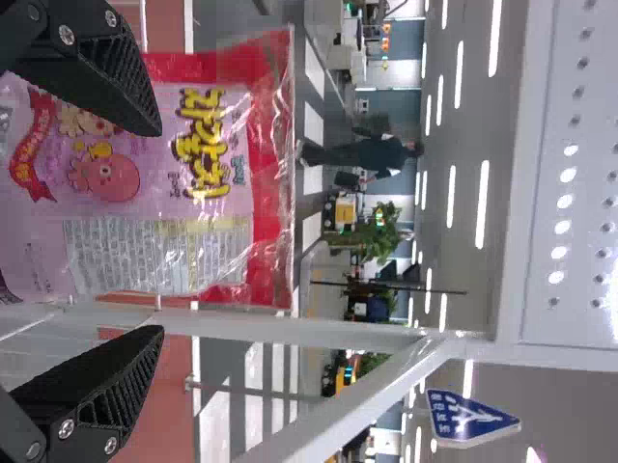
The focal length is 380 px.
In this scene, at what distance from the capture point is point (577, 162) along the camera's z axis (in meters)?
0.226

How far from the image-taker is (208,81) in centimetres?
22.6

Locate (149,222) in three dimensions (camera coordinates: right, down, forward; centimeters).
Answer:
(-9.1, -0.4, 21.1)

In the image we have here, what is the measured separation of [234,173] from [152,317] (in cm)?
14.2

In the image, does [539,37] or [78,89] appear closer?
[78,89]

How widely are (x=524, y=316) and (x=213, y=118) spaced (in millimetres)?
230

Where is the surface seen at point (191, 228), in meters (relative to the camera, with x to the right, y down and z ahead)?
(-0.070, -0.001, 0.219)

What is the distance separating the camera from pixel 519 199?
234 millimetres

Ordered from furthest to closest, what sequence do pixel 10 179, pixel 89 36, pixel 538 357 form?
pixel 538 357, pixel 10 179, pixel 89 36

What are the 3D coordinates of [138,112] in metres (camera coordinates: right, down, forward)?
(-0.063, -0.042, 0.137)

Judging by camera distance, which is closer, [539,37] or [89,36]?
[89,36]

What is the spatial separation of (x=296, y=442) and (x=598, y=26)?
267mm

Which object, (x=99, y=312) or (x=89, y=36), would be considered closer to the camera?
(x=89, y=36)

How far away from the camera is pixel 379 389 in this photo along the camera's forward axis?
188 millimetres

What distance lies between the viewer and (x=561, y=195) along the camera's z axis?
0.231 metres

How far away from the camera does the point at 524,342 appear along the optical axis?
249mm

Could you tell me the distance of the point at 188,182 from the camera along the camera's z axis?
0.212 metres

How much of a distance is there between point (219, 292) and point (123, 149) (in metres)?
0.105

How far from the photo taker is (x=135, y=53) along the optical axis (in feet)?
0.422

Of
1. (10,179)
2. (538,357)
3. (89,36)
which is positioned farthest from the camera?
(538,357)

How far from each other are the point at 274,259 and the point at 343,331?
7.1 centimetres

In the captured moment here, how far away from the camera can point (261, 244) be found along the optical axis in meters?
0.244

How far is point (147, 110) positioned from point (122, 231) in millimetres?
92
